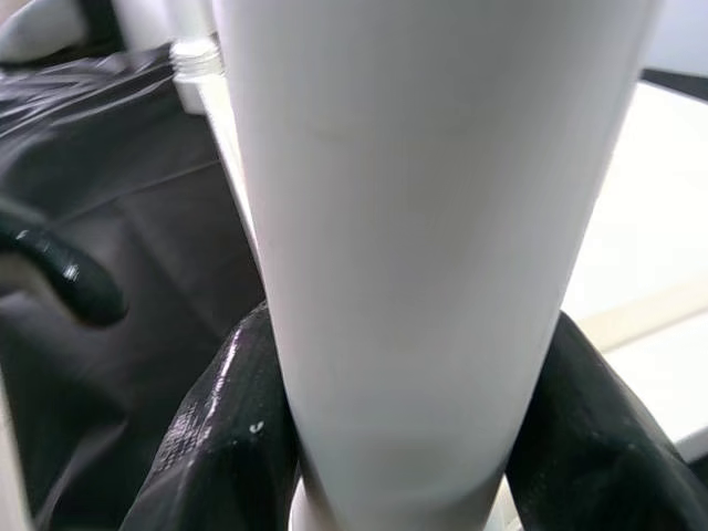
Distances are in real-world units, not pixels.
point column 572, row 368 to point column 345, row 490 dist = 4cm.
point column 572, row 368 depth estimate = 6cm.
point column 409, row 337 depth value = 5cm.
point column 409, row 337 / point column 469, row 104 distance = 3cm.
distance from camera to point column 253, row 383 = 6cm.
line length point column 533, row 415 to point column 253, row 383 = 4cm.
